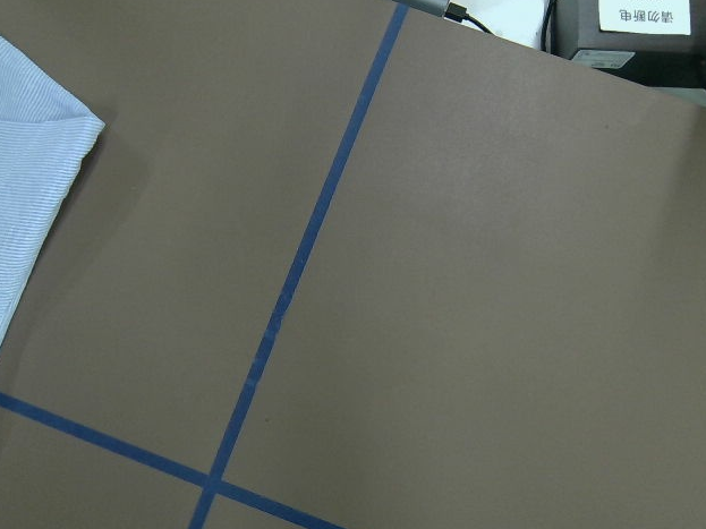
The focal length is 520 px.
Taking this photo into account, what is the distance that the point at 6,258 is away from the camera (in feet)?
1.27

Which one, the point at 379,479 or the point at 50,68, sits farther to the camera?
the point at 50,68

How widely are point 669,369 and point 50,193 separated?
47.8cm

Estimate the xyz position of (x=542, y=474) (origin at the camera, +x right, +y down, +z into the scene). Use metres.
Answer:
(0.138, 0.153, 0.382)

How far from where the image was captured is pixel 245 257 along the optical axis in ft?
1.32

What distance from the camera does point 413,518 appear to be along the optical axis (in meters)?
0.38

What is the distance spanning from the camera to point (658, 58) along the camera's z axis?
460 mm

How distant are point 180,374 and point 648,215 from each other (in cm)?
37.7

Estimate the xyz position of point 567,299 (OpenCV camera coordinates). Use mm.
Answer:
(162, 27, 396)

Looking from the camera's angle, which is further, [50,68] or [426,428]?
[50,68]

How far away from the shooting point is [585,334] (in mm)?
393

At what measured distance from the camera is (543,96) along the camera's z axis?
414mm

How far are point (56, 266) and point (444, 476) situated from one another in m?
0.34

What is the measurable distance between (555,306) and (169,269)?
0.970 feet

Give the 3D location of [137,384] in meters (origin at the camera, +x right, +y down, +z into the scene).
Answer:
(-0.161, 0.090, 0.393)

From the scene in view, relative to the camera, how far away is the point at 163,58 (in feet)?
1.39

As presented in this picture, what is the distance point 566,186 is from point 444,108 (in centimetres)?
11.3

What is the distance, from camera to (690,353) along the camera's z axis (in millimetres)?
390

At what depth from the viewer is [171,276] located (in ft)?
1.32

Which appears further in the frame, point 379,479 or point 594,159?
point 594,159

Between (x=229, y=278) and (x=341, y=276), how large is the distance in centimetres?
8.6
